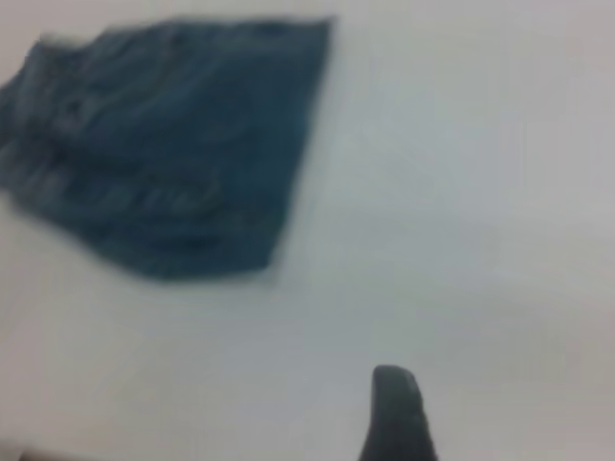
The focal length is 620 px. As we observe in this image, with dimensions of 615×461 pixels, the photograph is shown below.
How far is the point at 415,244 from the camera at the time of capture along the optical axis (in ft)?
1.52

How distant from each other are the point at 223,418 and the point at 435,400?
141 mm

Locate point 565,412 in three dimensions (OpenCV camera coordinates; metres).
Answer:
(0.161, 0.114, 0.394)

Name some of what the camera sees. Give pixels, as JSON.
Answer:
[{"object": "pants", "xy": [171, 143]}]

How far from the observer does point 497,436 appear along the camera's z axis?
0.39m

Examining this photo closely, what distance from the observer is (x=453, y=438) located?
15.40 inches

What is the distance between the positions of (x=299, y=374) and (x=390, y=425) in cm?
33.6

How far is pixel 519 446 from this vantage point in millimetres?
386

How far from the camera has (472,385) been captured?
0.41m

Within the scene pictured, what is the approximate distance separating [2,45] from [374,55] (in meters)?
0.36

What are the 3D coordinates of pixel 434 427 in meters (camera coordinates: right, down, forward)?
(0.080, 0.125, 0.396)

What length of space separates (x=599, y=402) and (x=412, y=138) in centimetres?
23.6

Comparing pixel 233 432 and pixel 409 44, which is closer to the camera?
pixel 233 432

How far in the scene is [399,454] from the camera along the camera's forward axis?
0.09m

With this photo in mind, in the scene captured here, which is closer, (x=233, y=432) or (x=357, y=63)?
(x=233, y=432)

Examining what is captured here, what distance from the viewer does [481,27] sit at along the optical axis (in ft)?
1.83

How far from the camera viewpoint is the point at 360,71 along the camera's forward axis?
55.0cm
